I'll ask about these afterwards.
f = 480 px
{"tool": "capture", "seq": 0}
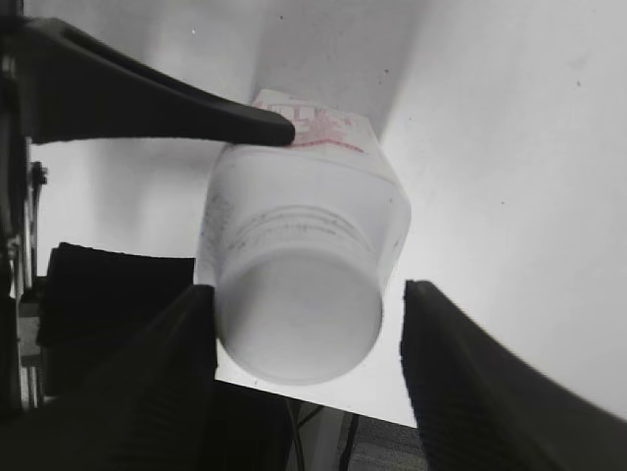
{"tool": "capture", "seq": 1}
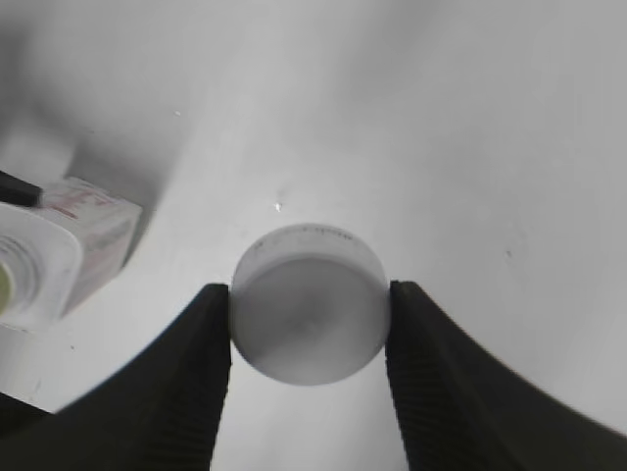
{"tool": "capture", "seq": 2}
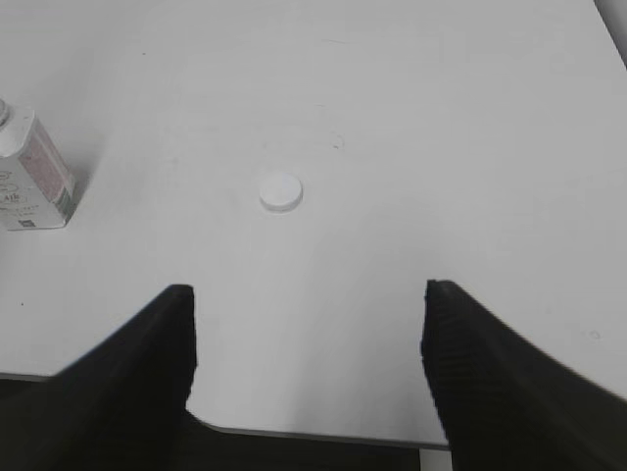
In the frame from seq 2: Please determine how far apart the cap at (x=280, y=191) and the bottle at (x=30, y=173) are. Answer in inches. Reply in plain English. I get 8 in.
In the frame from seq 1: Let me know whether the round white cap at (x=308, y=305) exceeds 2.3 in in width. No
